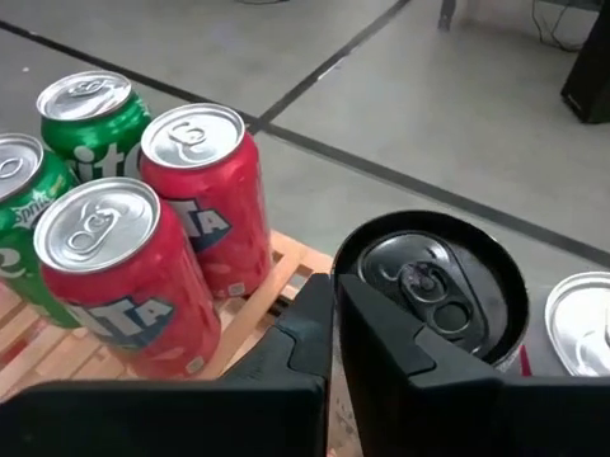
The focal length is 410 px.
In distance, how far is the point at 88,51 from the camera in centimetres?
265.8

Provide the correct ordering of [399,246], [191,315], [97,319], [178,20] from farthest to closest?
[178,20]
[191,315]
[97,319]
[399,246]

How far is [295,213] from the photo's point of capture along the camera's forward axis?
170.1cm

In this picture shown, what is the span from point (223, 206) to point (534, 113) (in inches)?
87.56

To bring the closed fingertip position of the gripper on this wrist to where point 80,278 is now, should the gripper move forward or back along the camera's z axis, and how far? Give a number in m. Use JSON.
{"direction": "forward", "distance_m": 0.055}

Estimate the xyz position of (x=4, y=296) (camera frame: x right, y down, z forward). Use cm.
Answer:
(-22.2, 5.0, 30.0)

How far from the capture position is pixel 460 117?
2040mm

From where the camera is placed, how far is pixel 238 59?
2503 mm

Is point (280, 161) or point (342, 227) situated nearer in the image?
point (342, 227)

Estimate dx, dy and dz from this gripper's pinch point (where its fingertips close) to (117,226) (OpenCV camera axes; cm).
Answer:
(-9.1, -1.8, 6.8)

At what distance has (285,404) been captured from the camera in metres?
0.034

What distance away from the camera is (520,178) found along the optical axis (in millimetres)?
1766

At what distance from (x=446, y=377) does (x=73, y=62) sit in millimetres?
3083

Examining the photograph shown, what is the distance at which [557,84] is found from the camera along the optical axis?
2.158 metres

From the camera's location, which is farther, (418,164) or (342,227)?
(418,164)

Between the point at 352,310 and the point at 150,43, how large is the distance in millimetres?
3060

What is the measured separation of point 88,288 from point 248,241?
0.101 meters

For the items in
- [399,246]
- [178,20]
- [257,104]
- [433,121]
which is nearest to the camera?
[399,246]

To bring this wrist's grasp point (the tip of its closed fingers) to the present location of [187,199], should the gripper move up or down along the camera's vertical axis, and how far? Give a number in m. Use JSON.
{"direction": "up", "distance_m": 0.032}

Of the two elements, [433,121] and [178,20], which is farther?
[178,20]

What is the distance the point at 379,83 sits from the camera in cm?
226.4

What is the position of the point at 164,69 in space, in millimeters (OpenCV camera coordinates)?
(-850, -965, 2470)

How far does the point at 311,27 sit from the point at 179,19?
95.7 cm

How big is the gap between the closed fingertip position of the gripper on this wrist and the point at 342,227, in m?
1.544

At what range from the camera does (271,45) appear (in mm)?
2597

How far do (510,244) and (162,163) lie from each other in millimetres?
1597

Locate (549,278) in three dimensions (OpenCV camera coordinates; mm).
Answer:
(863, 177, 1455)
